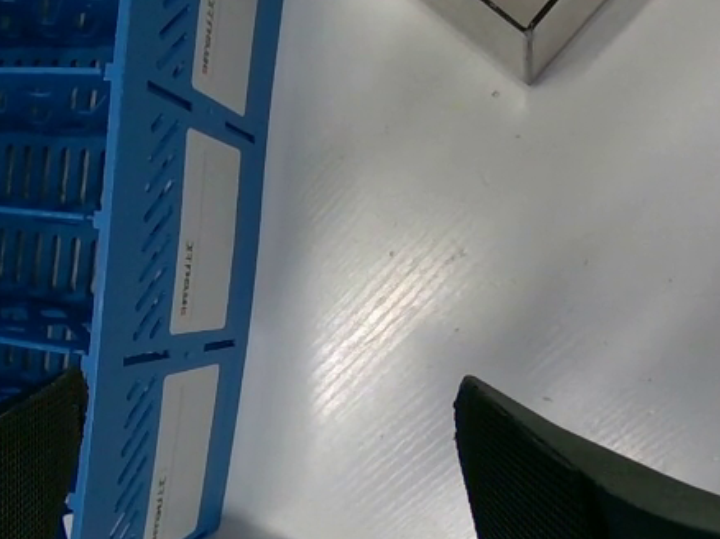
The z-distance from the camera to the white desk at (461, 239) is 0.31 m.
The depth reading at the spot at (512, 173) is 0.31 m.
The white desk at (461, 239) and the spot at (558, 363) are 0.07 m apart.
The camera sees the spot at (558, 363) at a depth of 0.30 m.
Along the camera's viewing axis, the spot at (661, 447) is 0.29 m out.
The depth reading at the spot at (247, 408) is 0.34 m.
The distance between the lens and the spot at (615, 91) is 0.30 m.
